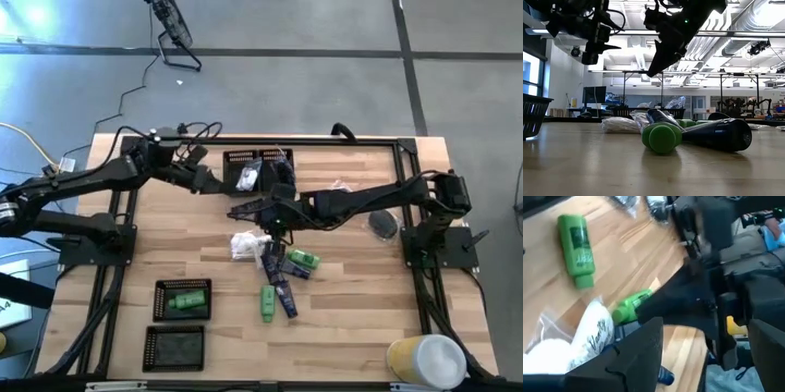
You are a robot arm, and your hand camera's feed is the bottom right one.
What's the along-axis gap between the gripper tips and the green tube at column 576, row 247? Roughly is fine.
Still 21 centimetres.
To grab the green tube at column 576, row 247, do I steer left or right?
Hmm, left.
